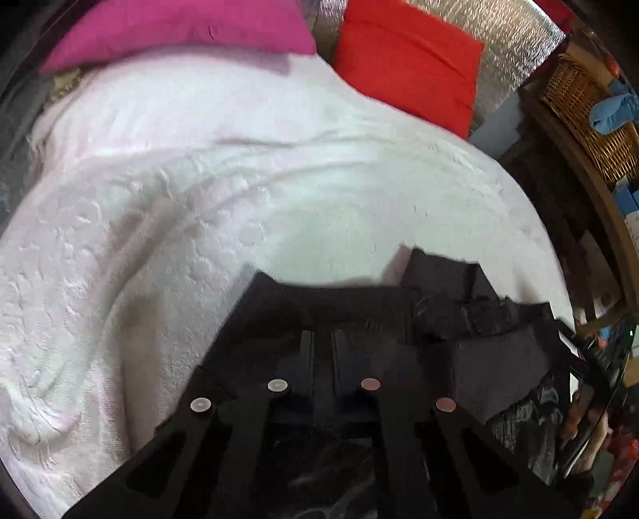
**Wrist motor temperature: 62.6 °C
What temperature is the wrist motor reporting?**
62.6 °C

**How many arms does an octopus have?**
Eight arms

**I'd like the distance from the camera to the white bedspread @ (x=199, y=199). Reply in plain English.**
The white bedspread @ (x=199, y=199) appears at a camera distance of 194 mm.

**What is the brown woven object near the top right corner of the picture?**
It is a wicker basket.

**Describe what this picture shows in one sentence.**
A dark gripper reaches over a bed with a white cover, where black fabric lies in front and pink, red and shiny silvery cushions sit at the far end, with a wicker basket off to the right.

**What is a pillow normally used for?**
A pillow is normally used to support the head while resting or sleeping.

